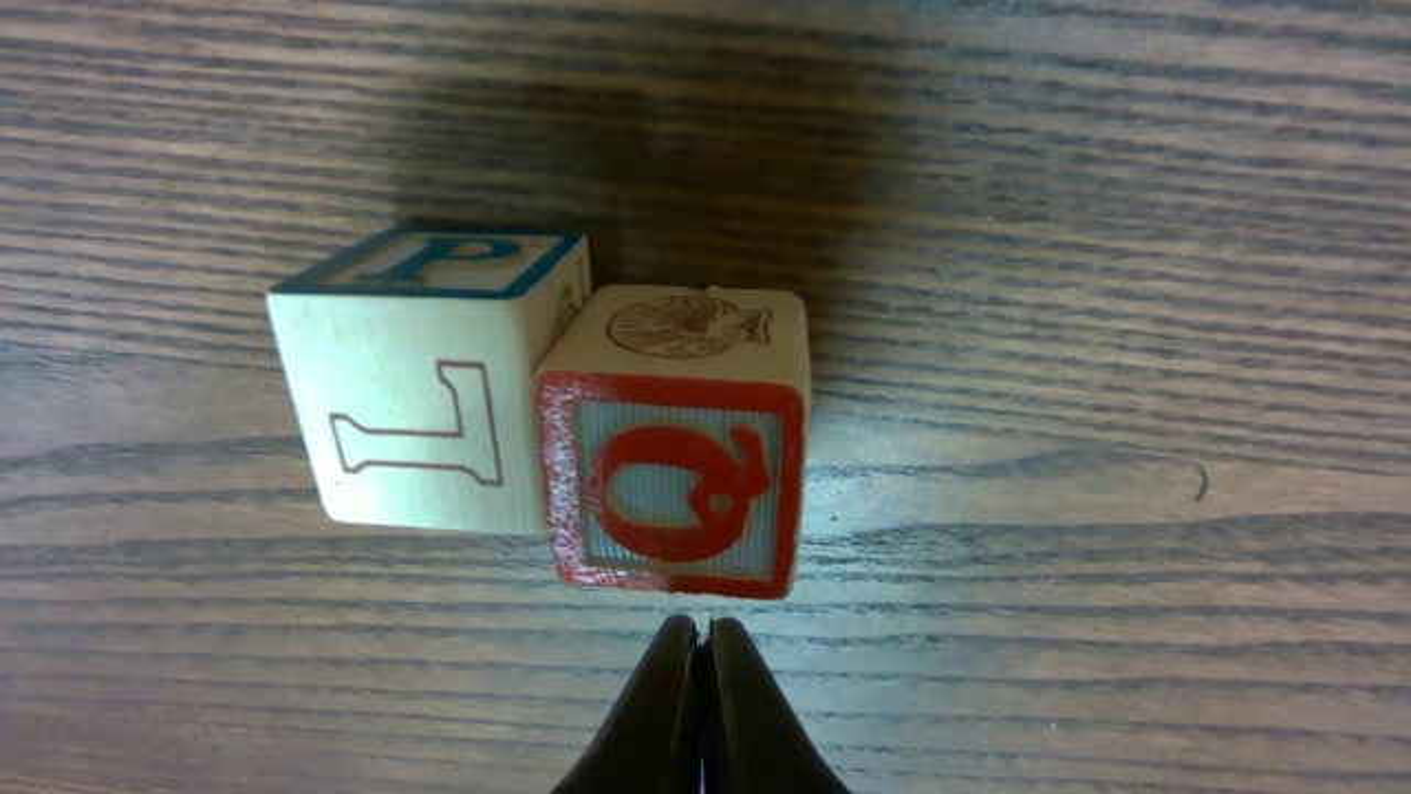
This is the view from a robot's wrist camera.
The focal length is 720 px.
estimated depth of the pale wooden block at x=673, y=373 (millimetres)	76
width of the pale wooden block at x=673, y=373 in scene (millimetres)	29
